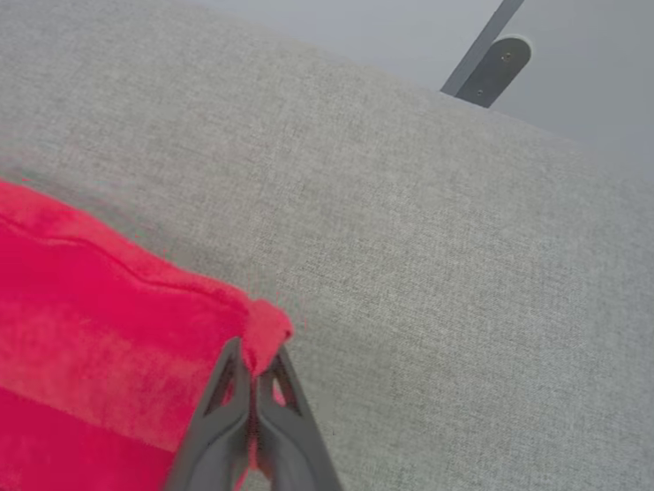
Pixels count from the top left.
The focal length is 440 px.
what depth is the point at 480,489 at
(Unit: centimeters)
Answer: 18.4 centimeters
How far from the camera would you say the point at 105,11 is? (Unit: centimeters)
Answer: 24.8 centimeters
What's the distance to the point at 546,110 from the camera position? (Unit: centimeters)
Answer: 56.1 centimeters
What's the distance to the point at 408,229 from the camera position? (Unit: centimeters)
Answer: 23.1 centimeters
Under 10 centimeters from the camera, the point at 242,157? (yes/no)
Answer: No
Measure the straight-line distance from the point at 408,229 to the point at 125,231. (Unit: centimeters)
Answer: 13.7 centimeters
